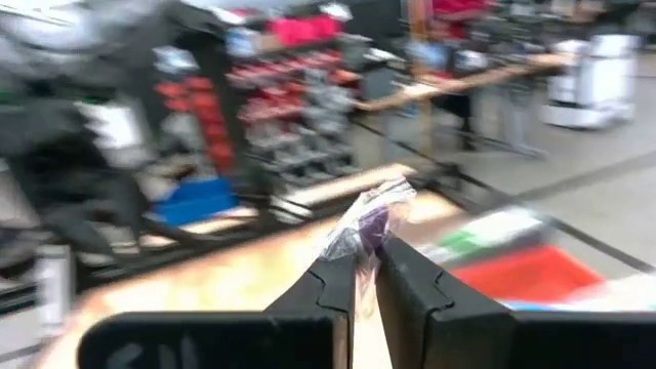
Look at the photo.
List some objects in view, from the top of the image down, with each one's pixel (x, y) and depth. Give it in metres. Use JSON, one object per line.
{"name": "wooden workbench", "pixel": [419, 90], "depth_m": 2.237}
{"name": "white robot base", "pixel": [596, 90], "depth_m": 2.952}
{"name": "red storage bin", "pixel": [182, 107], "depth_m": 2.431}
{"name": "red plastic bin", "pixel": [541, 274], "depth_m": 0.414}
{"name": "wooden workbench", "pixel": [250, 276], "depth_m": 0.573}

